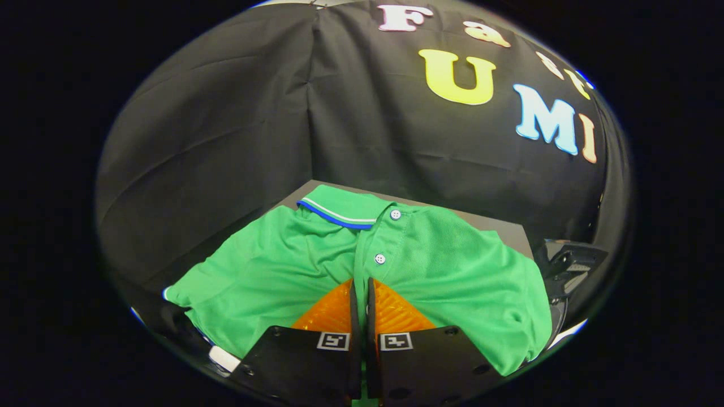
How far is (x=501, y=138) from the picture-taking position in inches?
21.56

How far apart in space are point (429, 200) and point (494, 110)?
1.869 feet

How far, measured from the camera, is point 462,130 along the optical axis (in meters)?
0.604

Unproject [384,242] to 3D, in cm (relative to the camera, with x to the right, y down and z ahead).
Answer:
(1.7, 3.5, 17.9)

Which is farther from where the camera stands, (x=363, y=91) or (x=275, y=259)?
(x=363, y=91)

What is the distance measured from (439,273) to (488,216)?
778 millimetres

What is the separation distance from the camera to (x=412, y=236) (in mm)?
181

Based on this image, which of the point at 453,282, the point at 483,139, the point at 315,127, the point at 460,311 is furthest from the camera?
the point at 315,127

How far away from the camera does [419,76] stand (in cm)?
52.8

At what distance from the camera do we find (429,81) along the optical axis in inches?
20.89

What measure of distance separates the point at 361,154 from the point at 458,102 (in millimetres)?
497

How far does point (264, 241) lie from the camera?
0.179 meters

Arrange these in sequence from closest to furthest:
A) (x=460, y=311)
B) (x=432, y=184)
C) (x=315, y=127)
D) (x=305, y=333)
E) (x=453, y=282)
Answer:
(x=305, y=333) → (x=460, y=311) → (x=453, y=282) → (x=315, y=127) → (x=432, y=184)

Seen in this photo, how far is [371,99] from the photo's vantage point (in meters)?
0.624

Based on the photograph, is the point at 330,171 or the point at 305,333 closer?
the point at 305,333

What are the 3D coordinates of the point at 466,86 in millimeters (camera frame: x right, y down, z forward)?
(402, -576, 492)

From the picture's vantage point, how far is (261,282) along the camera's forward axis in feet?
0.453

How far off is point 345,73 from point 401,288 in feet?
2.750

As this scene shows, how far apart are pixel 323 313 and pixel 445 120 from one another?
0.783 meters

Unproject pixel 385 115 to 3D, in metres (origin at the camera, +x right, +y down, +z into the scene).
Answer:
(0.075, -0.451, 0.660)

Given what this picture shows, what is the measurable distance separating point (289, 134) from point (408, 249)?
691mm

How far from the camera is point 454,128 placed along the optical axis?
610 mm
